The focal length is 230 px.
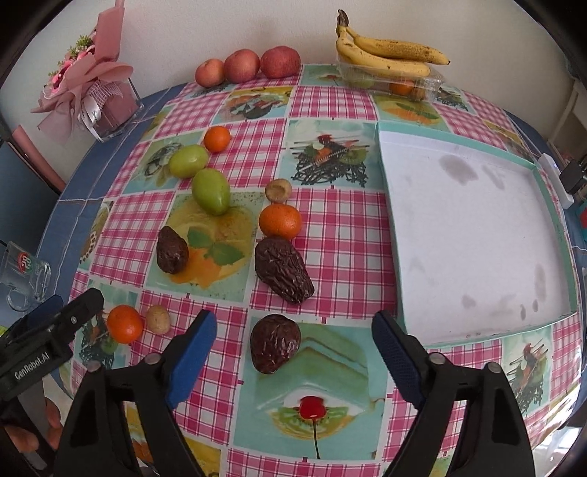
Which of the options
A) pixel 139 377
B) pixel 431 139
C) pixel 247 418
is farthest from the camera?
pixel 431 139

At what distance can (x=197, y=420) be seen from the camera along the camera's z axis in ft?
0.45

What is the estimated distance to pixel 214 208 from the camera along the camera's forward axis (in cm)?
20.2

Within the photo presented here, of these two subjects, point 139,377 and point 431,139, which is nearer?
point 139,377

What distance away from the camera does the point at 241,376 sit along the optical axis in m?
0.15

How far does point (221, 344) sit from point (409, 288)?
162 mm

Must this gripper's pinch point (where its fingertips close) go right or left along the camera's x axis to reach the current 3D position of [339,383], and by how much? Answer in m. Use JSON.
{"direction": "right", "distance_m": 0.034}

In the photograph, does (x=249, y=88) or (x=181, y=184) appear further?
(x=249, y=88)

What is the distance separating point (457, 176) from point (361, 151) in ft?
0.40

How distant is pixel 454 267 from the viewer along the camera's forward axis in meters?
0.17

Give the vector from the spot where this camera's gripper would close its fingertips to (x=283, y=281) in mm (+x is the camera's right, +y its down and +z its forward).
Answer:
(-8, -15, 32)

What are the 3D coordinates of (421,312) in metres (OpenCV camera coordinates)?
(0.105, 0.049, 0.158)

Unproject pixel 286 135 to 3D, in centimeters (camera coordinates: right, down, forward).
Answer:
(-0.7, -14.6, 25.5)

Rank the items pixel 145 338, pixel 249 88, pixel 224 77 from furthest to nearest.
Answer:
pixel 224 77 → pixel 249 88 → pixel 145 338

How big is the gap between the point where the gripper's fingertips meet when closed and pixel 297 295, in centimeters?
3.2

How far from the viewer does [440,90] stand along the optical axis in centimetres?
29.9

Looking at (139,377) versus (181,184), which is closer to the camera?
(139,377)

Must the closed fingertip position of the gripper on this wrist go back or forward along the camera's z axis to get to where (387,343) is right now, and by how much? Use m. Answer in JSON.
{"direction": "back", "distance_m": 0.041}

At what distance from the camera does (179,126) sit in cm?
30.2

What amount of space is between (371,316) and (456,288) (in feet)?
0.28

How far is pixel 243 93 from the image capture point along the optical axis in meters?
0.32

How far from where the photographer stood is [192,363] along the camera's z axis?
7.4cm

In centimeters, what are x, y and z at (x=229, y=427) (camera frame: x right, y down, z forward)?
(-5.0, 13.9, 13.4)

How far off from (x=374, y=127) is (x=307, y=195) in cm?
14.0

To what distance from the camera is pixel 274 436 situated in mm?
129

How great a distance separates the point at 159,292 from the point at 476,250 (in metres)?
0.32

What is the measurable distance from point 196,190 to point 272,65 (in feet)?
1.00
